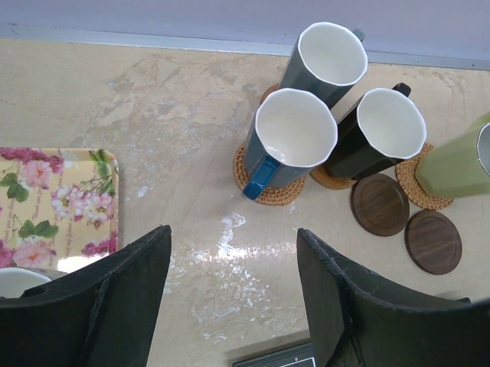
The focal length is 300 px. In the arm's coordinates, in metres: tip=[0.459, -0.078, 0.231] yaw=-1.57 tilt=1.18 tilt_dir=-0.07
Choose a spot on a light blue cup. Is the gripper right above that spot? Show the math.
Light blue cup: at (292, 138)
Spot straight below the gripper: (206, 264)
Error right in the picture ~ 0.072 m
Error up in the picture ~ 0.116 m
Picture right, in the arm's axes = (cos(yaw), sin(yaw)) = (cos(-1.57), sin(-1.57)) = (0.001, -1.000)
Picture up, in the arm's axes = (-sin(yaw), cos(yaw)) = (1.000, 0.001)
Move = error right * picture right + error up * picture up = 0.072 * (0.001, -1.000) + 0.116 * (1.000, 0.001) = (0.116, -0.072) m
Target = tip + move = (0.459, -0.078) + (0.116, -0.072) = (0.575, -0.150) m
Length of the move = sqrt(0.116**2 + (-0.072)**2) = 0.137 m
Lined up (within 0.02 m)? 0.137 >= 0.02, so no
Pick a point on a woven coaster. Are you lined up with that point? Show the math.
Woven coaster: at (406, 170)
Spot straight below the gripper: (206, 264)
Error right in the picture ~ 0.287 m
Error up in the picture ~ 0.140 m
Picture right, in the arm's axes = (cos(yaw), sin(yaw)) = (cos(-1.57), sin(-1.57)) = (0.001, -1.000)
Picture up, in the arm's axes = (-sin(yaw), cos(yaw)) = (1.000, 0.001)
Move = error right * picture right + error up * picture up = 0.287 * (0.001, -1.000) + 0.140 * (1.000, 0.001) = (0.140, -0.287) m
Target = tip + move = (0.459, -0.078) + (0.140, -0.287) = (0.599, -0.365) m
Length of the move = sqrt(0.140**2 + (-0.287)**2) = 0.319 m
Lined up (within 0.02 m)? 0.319 >= 0.02, so no
